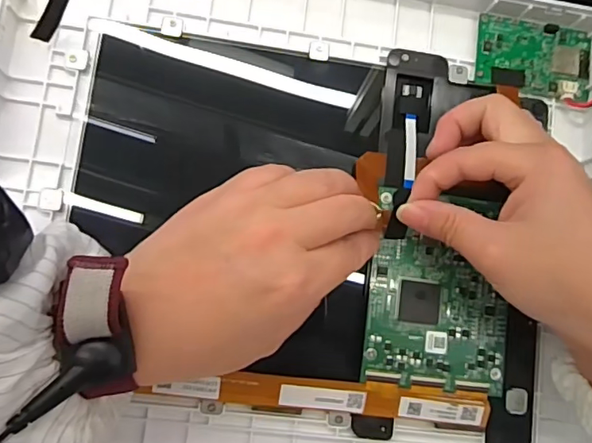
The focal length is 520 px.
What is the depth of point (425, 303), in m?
0.253
